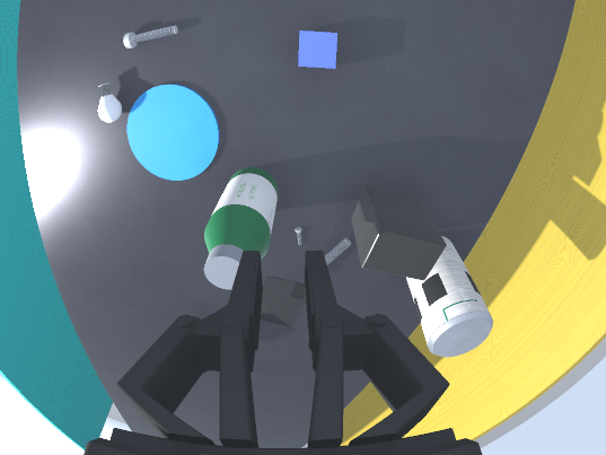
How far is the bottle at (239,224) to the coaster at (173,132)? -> 5.0 inches
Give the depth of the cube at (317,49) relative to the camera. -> 7.9 inches
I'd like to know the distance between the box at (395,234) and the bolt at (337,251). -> 4.0 inches
